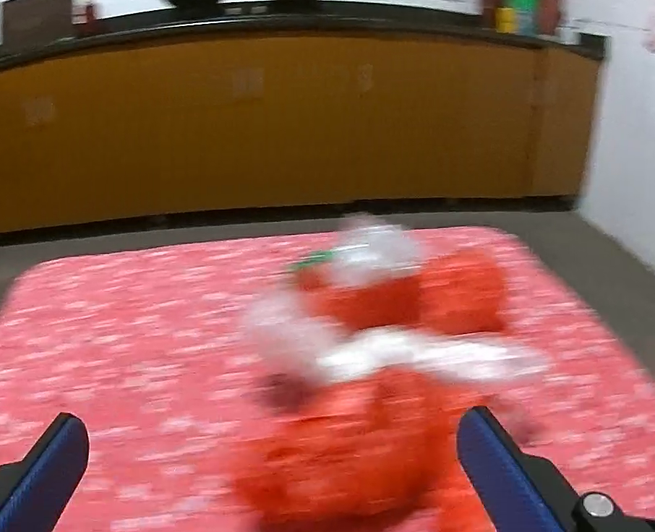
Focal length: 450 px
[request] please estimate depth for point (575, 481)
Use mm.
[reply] 208
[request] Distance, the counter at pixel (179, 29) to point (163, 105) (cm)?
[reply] 27.1
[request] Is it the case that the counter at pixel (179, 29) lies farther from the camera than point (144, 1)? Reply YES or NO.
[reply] NO.
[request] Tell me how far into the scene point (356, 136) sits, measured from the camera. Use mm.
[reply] 1582
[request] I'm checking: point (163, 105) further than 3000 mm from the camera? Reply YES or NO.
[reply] NO.
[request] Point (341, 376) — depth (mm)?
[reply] 249
